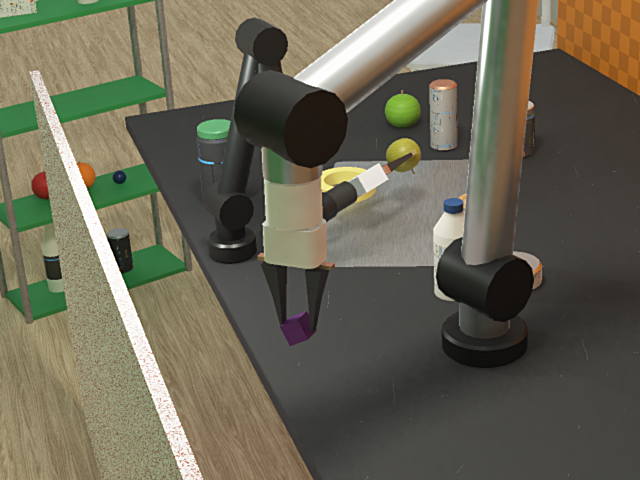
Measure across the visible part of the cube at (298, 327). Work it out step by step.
True size ≈ 3.5 cm
Opposite edges: (284, 335), (309, 322)
Size in pixels = √((309 − 284)² + (335 − 322)²) = 28 px
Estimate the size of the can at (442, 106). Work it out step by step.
True size ≈ 14.1 cm
Opposite edges: (442, 79), (444, 151)
Size in pixels = √((444 − 442)² + (151 − 79)²) = 72 px
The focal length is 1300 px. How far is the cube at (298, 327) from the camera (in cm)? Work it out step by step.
Depth = focal length × true size ÷ size in pixels = 1300 × 3.5 ÷ 28 = 162.5 cm
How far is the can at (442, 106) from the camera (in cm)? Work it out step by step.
Depth = focal length × true size ÷ size in pixels = 1300 × 14.1 ÷ 72 = 254.6 cm
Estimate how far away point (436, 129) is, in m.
2.531
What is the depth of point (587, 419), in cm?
169.5
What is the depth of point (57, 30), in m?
6.192
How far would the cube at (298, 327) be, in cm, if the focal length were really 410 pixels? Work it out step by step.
Depth = focal length × true size ÷ size in pixels = 410 × 3.5 ÷ 28 = 51.2 cm
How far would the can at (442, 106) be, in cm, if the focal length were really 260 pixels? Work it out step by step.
Depth = focal length × true size ÷ size in pixels = 260 × 14.1 ÷ 72 = 50.9 cm
